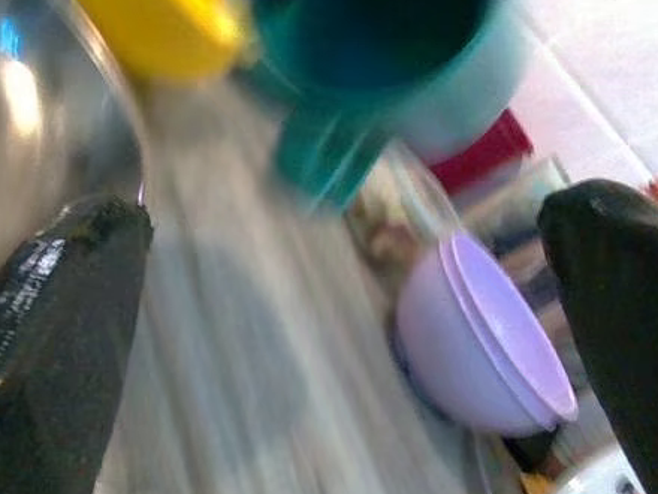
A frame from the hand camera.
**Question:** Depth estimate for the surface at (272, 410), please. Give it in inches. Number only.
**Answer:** 10.5

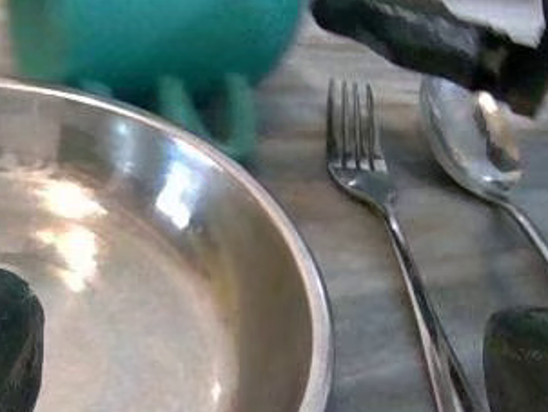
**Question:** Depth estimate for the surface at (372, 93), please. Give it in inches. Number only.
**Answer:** 13.3

